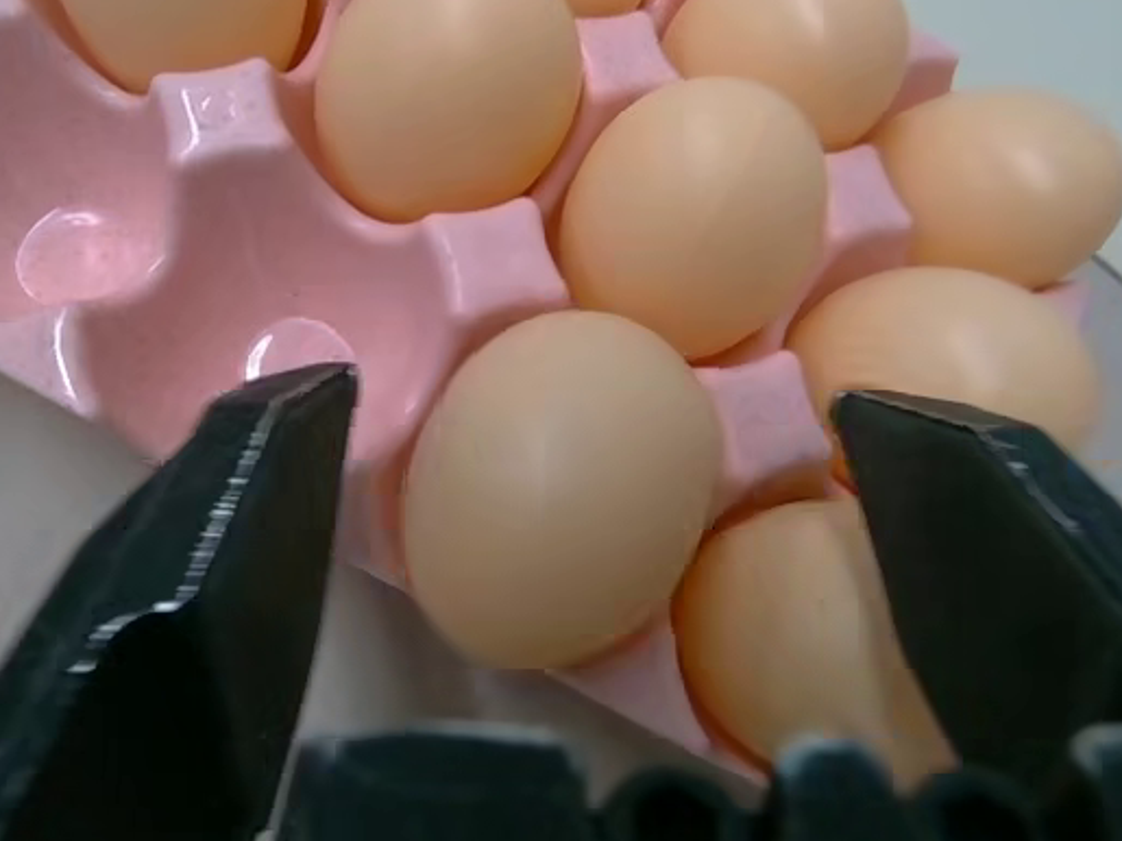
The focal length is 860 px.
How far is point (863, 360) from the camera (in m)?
0.122
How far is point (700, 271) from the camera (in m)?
0.119
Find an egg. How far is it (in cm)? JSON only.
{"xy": [563, 489], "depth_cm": 9.7}
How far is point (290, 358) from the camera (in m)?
0.131
